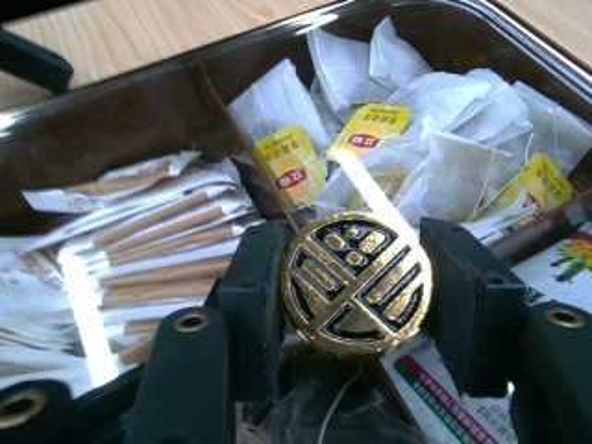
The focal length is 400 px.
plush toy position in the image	Not in the image
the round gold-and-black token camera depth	8.3 cm
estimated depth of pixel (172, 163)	16.4 cm
